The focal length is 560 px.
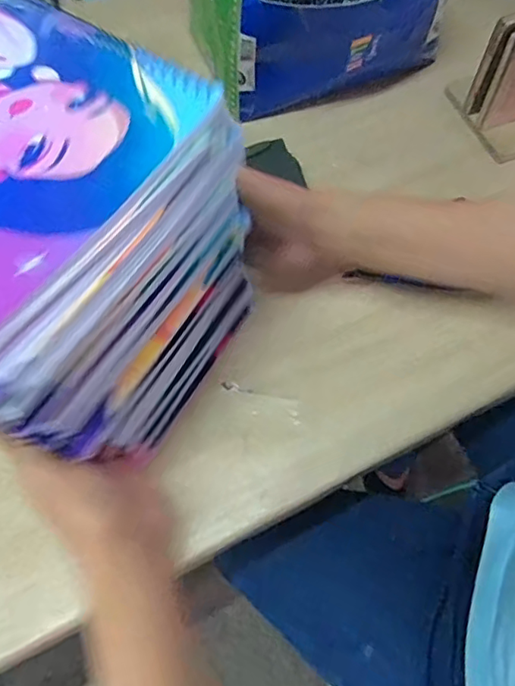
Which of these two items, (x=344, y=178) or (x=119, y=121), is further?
(x=344, y=178)

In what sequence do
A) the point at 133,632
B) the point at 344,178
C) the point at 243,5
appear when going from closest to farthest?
1. the point at 133,632
2. the point at 243,5
3. the point at 344,178

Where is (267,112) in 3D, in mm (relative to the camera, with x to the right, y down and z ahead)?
(10, -225, 510)

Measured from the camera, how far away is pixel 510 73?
0.435 m

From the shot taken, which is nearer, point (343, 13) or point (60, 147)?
point (60, 147)

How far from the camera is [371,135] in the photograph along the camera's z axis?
0.497 metres

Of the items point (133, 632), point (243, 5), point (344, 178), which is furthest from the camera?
point (344, 178)

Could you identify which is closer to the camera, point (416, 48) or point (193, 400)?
point (193, 400)

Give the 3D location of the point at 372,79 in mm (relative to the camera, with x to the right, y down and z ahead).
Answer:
(116, -263, 518)

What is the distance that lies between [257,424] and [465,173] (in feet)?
0.969

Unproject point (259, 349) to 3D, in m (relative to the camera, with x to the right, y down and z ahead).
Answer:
(0.002, 0.002, 0.421)

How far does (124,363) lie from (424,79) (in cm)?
44.1

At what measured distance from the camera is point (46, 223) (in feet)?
0.673

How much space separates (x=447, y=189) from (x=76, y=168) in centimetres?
37.7

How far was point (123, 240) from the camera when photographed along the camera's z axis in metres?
0.215

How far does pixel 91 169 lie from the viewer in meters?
0.213

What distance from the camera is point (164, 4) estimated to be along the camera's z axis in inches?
22.56

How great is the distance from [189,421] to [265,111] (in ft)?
0.975

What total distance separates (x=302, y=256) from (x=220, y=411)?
126 millimetres

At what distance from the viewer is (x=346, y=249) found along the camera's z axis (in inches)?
14.49

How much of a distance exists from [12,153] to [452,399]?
33.4cm

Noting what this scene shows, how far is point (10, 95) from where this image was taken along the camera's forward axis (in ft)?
0.751

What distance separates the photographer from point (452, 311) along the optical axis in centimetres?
43.3
